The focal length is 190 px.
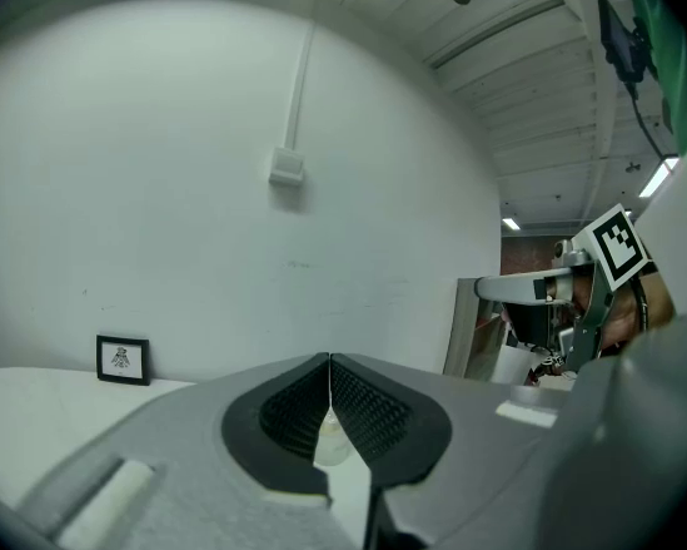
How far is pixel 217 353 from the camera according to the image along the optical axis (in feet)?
1.382

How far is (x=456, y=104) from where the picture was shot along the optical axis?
1.103 metres

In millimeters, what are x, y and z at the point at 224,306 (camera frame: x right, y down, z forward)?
(-301, 83, 427)

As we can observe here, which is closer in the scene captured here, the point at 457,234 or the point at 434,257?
the point at 434,257

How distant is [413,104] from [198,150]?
106.1 cm

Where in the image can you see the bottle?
(334, 441)

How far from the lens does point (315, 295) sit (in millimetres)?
562

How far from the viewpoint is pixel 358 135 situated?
59.6cm

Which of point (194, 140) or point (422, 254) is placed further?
point (422, 254)

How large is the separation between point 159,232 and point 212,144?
0.261 m

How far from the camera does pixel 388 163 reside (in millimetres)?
684

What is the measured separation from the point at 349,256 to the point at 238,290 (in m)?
0.353

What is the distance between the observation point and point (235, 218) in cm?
42.2

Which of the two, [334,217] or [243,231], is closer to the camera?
[243,231]

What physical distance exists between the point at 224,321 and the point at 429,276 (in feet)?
2.819

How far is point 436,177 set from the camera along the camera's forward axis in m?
0.877

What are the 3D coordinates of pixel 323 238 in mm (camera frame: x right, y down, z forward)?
(-60, -110, 560)

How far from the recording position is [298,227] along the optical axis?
514 millimetres
